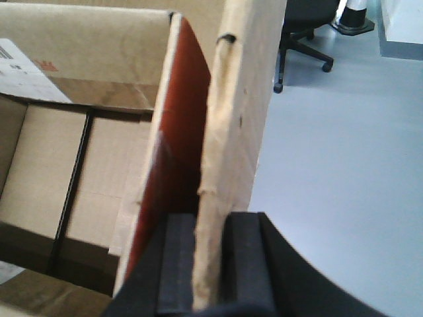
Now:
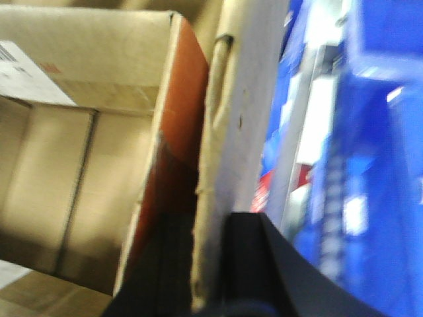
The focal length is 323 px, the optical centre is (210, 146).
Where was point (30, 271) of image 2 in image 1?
[25, 270]
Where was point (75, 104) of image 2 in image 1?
[70, 101]
